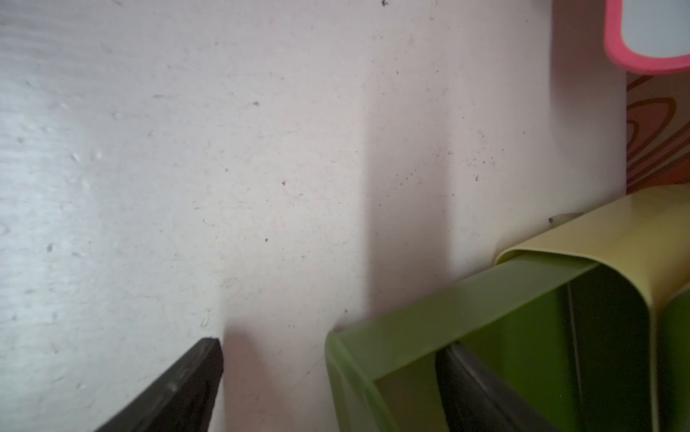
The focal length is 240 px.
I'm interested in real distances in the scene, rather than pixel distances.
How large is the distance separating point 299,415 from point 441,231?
12.4 centimetres

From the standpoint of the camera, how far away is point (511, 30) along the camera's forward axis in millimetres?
180

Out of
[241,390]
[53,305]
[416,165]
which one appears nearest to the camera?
[53,305]

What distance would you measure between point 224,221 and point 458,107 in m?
0.158

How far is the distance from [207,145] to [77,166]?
4.4cm

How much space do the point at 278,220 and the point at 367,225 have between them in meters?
0.049

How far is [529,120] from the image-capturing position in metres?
0.188

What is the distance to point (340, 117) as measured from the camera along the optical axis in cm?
12.8

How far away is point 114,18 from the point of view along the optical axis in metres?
0.093

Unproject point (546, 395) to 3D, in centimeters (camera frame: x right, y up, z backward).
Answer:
(15.8, -12.5, -18.1)

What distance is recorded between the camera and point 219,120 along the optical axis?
0.107 m

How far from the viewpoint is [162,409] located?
0.067 meters

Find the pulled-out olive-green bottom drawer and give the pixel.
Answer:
(410,317)

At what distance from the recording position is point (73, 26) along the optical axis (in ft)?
0.291

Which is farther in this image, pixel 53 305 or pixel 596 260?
pixel 596 260

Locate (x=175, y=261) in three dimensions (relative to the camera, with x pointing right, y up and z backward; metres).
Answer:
(-0.067, -0.018, -0.101)

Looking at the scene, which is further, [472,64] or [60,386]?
[472,64]

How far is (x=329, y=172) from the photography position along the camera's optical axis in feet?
0.414
